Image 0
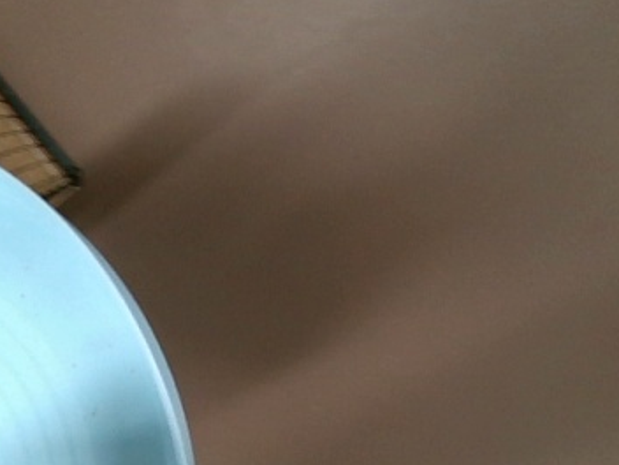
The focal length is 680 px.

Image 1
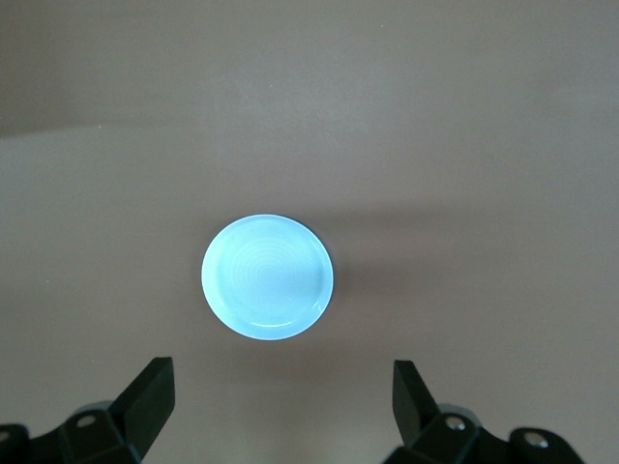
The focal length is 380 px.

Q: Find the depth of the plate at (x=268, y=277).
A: 53.3 cm
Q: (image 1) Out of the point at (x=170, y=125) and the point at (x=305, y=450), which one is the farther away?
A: the point at (x=305, y=450)
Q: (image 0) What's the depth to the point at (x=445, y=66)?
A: 44.1 cm
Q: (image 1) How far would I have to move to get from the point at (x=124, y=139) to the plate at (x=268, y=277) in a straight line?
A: 27.2 cm
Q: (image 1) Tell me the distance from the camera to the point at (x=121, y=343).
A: 56.4 cm
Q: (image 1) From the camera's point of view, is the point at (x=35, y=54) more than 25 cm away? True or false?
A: true
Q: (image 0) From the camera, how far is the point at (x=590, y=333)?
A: 48.3 cm
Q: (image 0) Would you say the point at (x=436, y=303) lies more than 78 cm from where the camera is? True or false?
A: false
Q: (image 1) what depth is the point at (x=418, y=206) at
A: 51.1 cm
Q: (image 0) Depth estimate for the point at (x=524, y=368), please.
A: 49.3 cm
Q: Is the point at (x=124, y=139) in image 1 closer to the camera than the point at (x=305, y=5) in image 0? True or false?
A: false
